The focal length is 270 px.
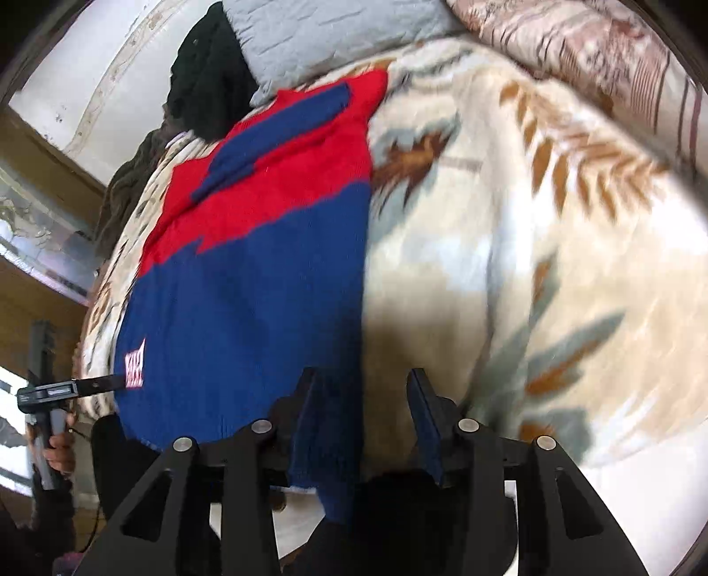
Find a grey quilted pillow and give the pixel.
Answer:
(318, 40)

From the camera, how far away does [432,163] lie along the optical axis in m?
0.16

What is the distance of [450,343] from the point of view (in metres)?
0.12

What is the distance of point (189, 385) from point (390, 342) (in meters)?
0.17

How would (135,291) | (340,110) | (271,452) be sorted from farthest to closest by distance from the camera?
(135,291) > (340,110) > (271,452)

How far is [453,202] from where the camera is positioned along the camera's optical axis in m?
0.14

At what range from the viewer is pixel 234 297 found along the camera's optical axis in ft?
0.62

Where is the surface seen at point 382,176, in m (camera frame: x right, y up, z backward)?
(0.017, 0.089, -0.178)

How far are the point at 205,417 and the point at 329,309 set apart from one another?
12.6 cm

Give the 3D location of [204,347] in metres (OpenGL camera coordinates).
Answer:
(-0.122, -0.035, -0.188)

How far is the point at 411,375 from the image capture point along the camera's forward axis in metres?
0.10

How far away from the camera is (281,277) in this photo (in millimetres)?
174

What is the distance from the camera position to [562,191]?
0.12 m

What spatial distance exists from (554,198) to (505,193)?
0.04 metres

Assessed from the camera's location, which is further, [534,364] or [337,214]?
[337,214]

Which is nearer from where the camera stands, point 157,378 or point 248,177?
point 157,378

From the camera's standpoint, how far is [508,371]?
0.322 ft

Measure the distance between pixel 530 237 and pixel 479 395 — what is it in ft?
0.24
